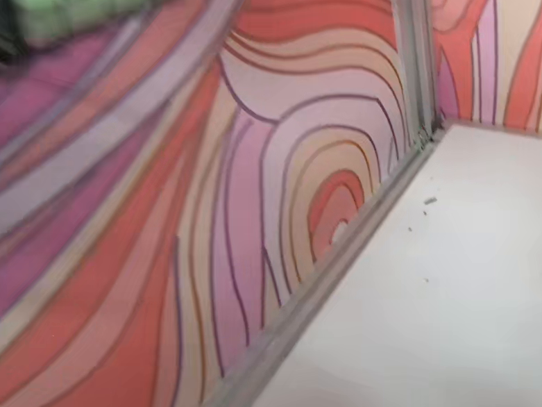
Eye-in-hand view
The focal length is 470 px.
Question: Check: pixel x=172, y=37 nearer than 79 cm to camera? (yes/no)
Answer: yes

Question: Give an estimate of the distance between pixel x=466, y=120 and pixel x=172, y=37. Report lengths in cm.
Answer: 37.5 cm

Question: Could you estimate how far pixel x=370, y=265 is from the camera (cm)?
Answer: 40.7 cm

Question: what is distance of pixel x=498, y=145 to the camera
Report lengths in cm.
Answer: 47.4 cm

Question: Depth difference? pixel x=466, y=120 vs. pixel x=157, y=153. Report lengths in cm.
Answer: 20.9 cm

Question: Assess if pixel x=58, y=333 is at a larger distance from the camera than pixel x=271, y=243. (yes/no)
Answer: no

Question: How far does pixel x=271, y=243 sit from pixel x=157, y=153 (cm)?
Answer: 13.7 cm

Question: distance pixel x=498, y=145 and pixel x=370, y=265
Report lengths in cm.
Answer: 20.9 cm

